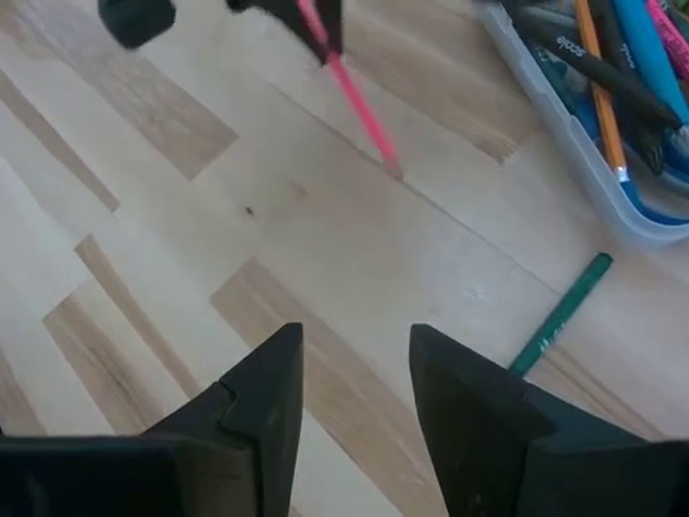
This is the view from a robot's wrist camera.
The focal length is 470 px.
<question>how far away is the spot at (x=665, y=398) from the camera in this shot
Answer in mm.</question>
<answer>About 223 mm</answer>
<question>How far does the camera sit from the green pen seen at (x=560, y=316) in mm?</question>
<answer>About 241 mm</answer>
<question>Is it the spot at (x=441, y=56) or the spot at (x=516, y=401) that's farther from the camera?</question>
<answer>The spot at (x=441, y=56)</answer>
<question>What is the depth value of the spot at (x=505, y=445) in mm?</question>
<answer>About 65 mm</answer>
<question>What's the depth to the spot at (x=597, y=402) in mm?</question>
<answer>About 226 mm</answer>
